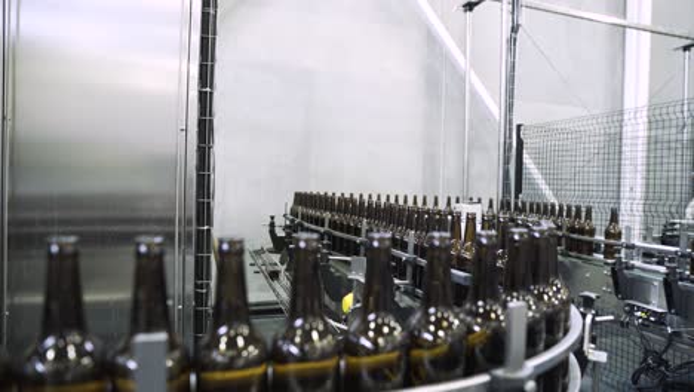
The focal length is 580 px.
proximity winner the glass bottle neck at x=230, y=291 vs the bottle shoulder at x=64, y=360: The bottle shoulder
the bottle shoulder at x=64, y=360 real-world length: 0.067 m
the glass bottle neck at x=230, y=291 width estimate: 0.027 m
